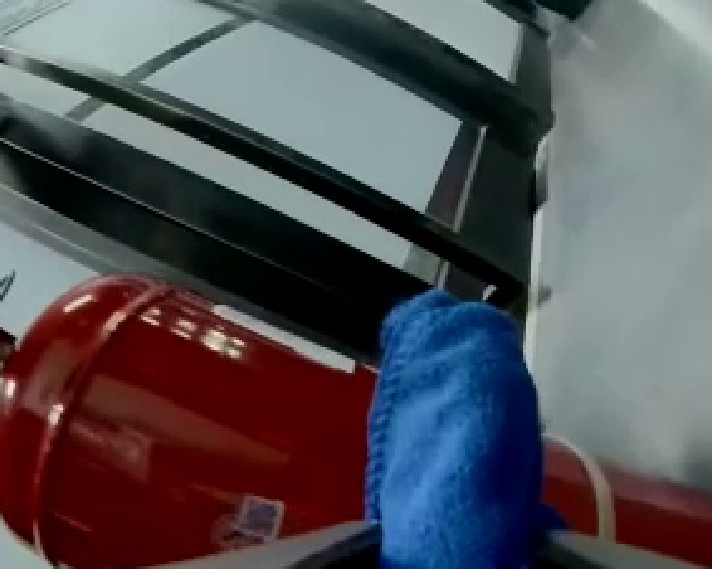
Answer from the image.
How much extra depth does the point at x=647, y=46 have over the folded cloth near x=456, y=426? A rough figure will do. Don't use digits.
twenty-one inches

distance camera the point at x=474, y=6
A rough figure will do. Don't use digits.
sixty-three inches

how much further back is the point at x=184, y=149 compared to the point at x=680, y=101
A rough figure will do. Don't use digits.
eight inches

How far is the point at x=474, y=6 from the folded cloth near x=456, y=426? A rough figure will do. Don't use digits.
eighty-three inches

